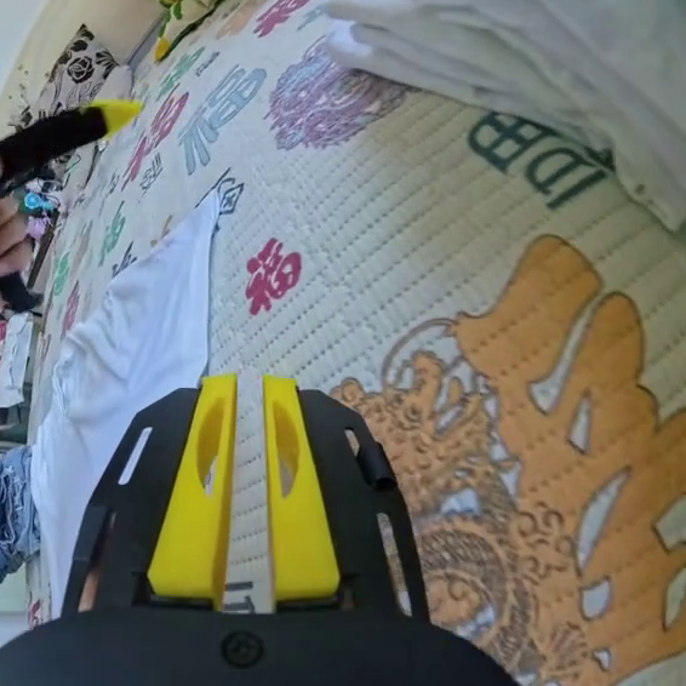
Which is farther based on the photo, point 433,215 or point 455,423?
point 433,215

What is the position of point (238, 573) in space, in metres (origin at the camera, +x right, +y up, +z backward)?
(-0.048, -0.118, -0.142)

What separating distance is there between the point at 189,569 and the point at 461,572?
9.0 cm

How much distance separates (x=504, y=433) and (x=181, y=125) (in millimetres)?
468

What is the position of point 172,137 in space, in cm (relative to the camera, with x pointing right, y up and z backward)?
(-20.0, 27.6, -36.4)

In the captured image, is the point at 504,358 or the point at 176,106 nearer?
the point at 504,358

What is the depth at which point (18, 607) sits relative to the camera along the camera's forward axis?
3.095ft

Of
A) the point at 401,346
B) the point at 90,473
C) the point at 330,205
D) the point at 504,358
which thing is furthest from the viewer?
the point at 90,473

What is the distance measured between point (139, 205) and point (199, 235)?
20.4 centimetres

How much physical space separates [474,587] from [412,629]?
6.3 cm

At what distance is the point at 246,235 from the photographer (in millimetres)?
208

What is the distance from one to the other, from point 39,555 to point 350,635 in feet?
2.56

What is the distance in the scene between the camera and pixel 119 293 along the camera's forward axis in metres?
0.32

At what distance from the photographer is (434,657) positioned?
42 mm

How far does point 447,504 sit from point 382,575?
0.181 feet

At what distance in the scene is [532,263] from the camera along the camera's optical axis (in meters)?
0.12

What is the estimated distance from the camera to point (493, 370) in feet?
0.37

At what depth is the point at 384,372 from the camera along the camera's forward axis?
133mm

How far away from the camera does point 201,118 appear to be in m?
0.32

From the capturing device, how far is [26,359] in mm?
992

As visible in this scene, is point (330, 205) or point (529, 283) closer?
point (529, 283)

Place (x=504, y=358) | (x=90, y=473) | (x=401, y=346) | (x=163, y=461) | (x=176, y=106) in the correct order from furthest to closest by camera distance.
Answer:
(x=176, y=106) → (x=90, y=473) → (x=401, y=346) → (x=504, y=358) → (x=163, y=461)

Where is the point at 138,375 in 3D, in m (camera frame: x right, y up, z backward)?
(-0.170, -0.024, -0.249)
